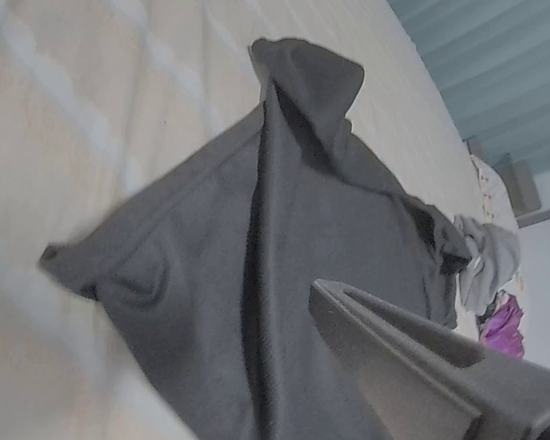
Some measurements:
Need depth of the spot at (x=139, y=195) from the camera. Give it in inches. Digits only.

5.9

Which of the spot at (x=89, y=128) or the spot at (x=0, y=147) is the shorter distance from the camera?

spot at (x=0, y=147)

In three-dimensional space, how far apart are the spot at (x=89, y=128) and the spot at (x=181, y=318), in inches? Digits only.

3.9

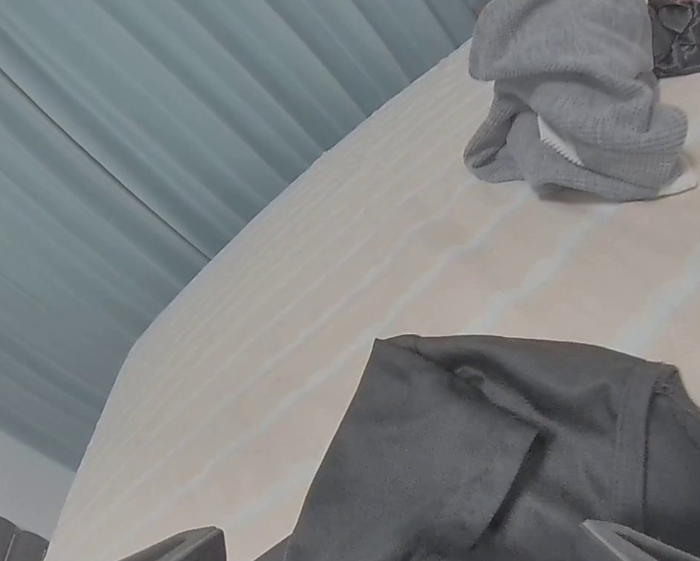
Need depth of the spot at (x=285, y=52) from the camera. Give it in inches. Digits only.

47.6

Which of the spot at (x=676, y=291) or the spot at (x=509, y=536) is the shorter distance from the camera?

spot at (x=509, y=536)

In three-dimensional space, how far apart are the spot at (x=285, y=52) and the spot at (x=677, y=445), in inches? Digits only.

55.6

